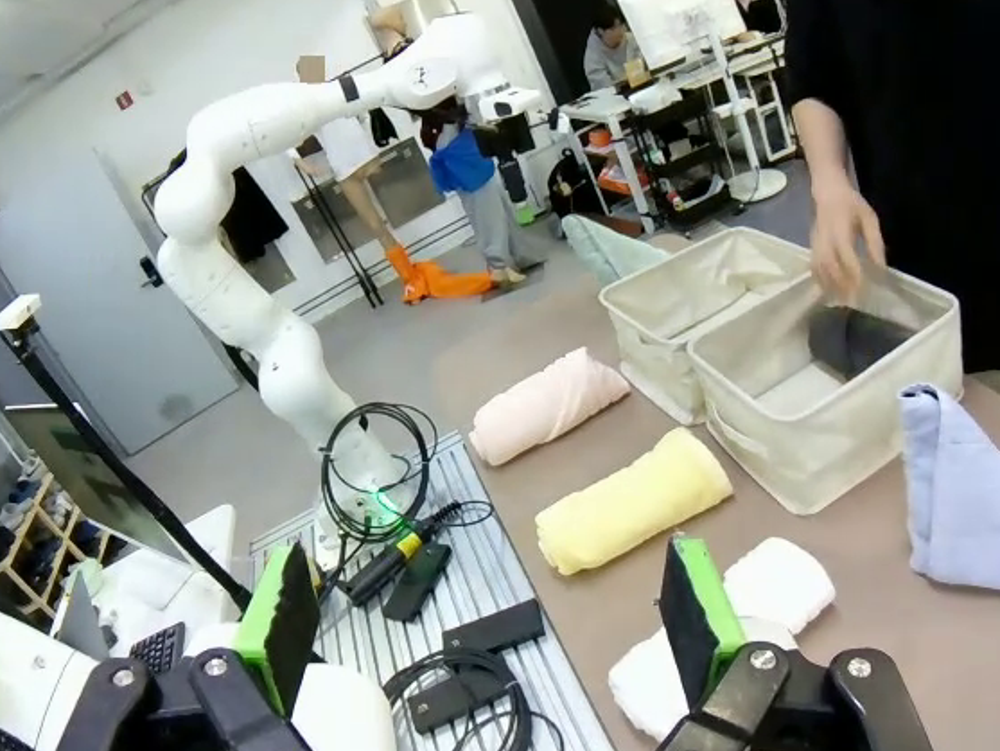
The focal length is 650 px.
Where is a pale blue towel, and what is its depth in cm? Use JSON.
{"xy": [986, 529], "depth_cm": 44.2}
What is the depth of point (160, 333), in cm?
394.9
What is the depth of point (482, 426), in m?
0.921
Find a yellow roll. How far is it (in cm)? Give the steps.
Position in the image: (679, 478)
Endpoints: (545, 556), (714, 455)
Apparent size = sqrt((714 - 545)^2 + (556 - 455)^2) = 197 px
Actual size: about 22.1 cm
Distance = focal length * actual size / apparent size = 650 * 22.1 / 197 = 72.9 cm
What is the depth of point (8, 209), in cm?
327.4
